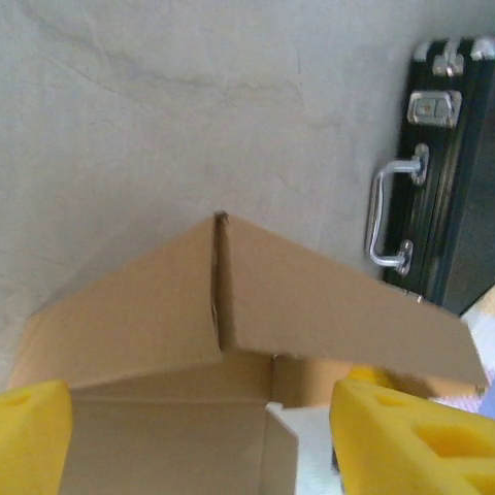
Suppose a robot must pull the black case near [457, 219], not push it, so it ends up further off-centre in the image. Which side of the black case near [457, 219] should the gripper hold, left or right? right
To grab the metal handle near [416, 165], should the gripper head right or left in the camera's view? right
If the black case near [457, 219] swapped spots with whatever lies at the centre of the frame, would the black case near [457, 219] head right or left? left
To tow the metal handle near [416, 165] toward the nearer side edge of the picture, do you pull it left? no
